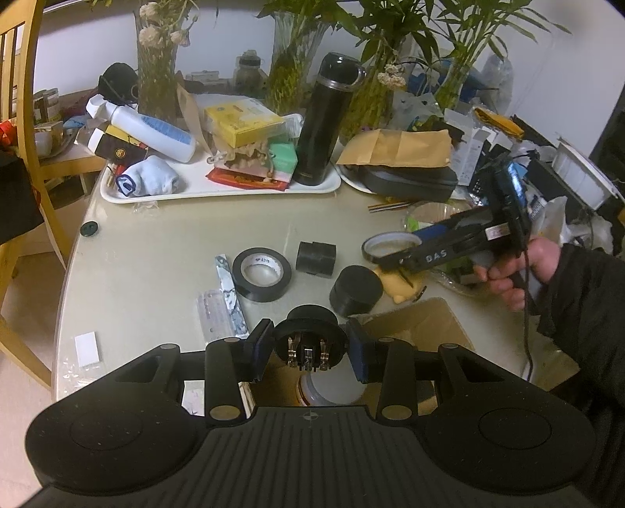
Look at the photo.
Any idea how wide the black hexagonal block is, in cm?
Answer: About 4.8 cm across.
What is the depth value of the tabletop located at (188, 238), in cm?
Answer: Close to 36.9 cm.
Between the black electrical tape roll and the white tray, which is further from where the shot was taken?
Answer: I'd go with the white tray.
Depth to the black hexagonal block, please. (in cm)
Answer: Around 35.6 cm.
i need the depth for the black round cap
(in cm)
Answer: About 33.1 cm.
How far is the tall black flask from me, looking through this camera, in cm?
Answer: Estimated at 42.7 cm.
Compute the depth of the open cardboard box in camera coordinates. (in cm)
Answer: Maybe 33.1 cm.
